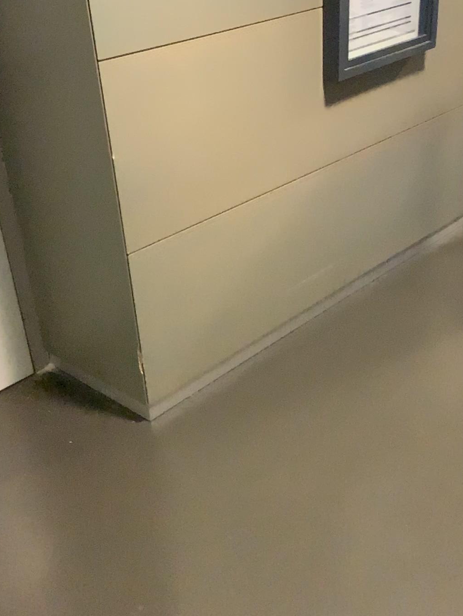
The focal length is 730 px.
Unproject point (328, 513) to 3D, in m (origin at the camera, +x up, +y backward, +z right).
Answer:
(-0.52, -1.89, 0.25)

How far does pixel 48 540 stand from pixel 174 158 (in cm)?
102

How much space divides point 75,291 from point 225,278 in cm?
45

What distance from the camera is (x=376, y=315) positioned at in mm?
2655

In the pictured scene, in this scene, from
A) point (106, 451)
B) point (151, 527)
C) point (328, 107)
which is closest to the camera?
point (151, 527)

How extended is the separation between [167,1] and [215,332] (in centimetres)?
101

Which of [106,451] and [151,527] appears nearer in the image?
[151,527]

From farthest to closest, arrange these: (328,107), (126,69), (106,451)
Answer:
(328,107) > (106,451) > (126,69)

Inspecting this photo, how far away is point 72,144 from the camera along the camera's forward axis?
1.85 m

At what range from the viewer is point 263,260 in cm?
235

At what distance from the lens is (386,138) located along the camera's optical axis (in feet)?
8.48

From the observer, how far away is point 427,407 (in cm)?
221

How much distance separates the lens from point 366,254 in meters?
2.76

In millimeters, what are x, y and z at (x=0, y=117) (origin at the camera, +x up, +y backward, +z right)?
(538, -2035, -652)

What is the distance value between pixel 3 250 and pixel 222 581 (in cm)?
115

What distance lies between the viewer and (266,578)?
5.71 ft

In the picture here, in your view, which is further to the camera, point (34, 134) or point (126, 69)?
point (34, 134)

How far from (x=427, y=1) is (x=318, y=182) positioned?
0.75m

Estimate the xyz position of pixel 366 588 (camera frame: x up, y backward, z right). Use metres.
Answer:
(-0.63, -1.70, 0.30)

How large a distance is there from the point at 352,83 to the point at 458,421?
1094 mm

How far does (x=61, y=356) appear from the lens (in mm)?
2428

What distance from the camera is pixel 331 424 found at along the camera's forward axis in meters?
2.18
